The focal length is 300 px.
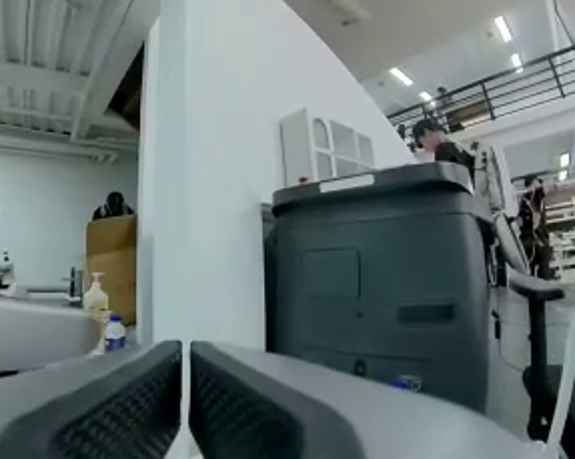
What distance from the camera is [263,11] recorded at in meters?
2.219

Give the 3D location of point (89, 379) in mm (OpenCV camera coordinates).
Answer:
(-52, 45, 70)

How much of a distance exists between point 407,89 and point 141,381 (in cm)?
690.0

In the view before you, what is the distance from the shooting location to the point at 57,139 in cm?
289.6

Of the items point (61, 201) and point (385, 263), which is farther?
point (61, 201)

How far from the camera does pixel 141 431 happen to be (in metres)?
0.081

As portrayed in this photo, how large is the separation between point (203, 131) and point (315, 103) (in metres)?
1.992

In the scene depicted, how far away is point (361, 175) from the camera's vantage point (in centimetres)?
68.3

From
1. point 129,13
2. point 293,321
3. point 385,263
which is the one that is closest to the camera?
point 385,263

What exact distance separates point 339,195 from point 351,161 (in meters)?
1.814

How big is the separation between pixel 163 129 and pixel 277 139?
1.436 metres

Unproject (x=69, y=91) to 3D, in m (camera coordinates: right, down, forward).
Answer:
(-1.948, -1.262, 2.085)

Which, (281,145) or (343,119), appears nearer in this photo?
(281,145)

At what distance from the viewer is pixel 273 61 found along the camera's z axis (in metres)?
2.193

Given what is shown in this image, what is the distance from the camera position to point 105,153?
10.429 ft

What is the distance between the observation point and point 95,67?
1883mm

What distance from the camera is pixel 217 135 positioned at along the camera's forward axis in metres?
0.745

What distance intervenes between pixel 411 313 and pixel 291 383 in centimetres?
67.5

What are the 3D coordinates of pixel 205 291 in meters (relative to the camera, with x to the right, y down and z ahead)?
(-0.187, 0.150, 0.696)

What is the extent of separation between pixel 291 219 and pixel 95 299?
0.870 metres

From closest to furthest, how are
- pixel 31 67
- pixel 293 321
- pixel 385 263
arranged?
pixel 385 263 < pixel 293 321 < pixel 31 67

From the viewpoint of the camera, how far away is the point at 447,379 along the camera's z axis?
0.643m

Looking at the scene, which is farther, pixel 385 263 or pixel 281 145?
pixel 281 145
